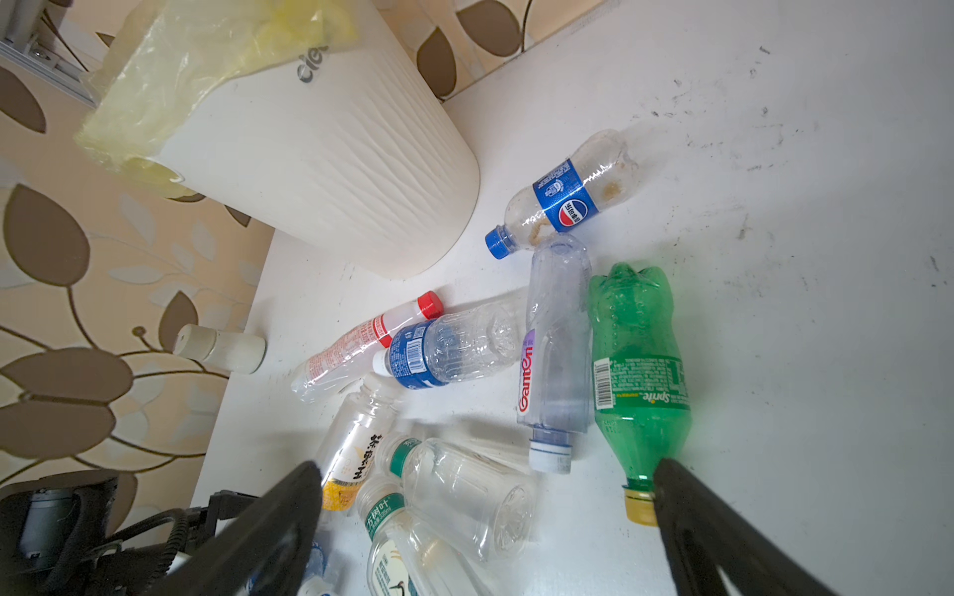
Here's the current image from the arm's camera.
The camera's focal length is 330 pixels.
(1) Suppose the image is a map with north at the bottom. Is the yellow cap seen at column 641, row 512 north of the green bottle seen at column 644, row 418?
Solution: Yes.
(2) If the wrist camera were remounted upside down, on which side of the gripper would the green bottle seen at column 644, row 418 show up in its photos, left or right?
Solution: Left.
